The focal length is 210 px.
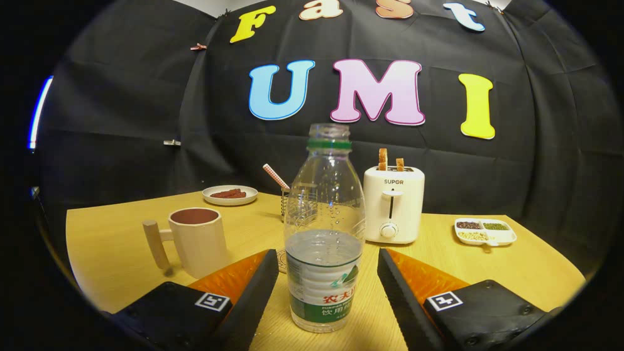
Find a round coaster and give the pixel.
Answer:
(281, 262)

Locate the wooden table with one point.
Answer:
[112, 248]

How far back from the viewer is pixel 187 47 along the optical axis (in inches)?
35.97

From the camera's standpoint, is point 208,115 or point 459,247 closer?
point 459,247

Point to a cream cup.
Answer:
[195, 242]

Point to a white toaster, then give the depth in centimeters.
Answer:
(393, 203), 36.0 centimeters

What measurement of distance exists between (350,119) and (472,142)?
1.521ft

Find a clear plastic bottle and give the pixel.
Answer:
(325,230)

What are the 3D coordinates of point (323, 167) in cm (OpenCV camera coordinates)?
(0.8, -0.6, 13.9)

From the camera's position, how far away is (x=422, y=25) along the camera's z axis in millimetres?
571

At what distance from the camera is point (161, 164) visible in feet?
3.133

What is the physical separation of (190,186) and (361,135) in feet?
3.247

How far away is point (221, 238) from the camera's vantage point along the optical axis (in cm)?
26.9

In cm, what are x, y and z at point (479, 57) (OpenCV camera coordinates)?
(68.6, -57.0, 49.7)

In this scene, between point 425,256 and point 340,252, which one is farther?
point 425,256

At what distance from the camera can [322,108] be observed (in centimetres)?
74.2

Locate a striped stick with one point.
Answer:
(274, 175)

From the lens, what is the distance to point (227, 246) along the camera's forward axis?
0.361 meters

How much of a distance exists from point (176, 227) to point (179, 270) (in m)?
0.112

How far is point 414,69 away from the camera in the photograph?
1.984 ft

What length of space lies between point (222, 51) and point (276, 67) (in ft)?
1.706

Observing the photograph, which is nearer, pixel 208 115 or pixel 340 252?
pixel 340 252

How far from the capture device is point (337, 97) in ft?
2.355
